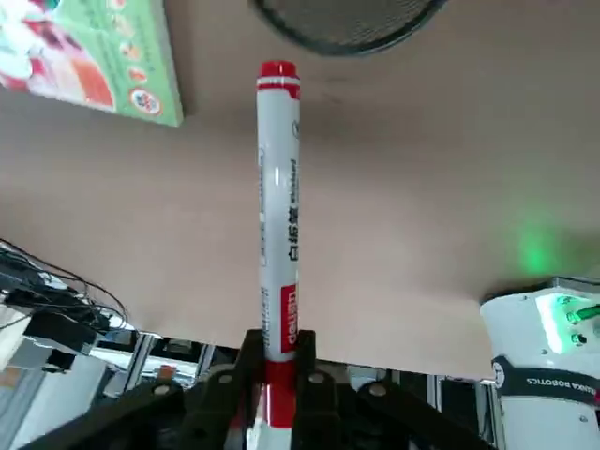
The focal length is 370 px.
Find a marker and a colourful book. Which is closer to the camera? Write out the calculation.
Marker: at (277, 84), depth ≈ 11.5 cm
Colourful book: at (95, 53), depth ≈ 28.4 cm
Comparison: 11.5 < 28.4
Closer to the camera: marker
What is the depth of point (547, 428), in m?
0.455
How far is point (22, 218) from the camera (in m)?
0.600
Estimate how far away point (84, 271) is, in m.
0.787
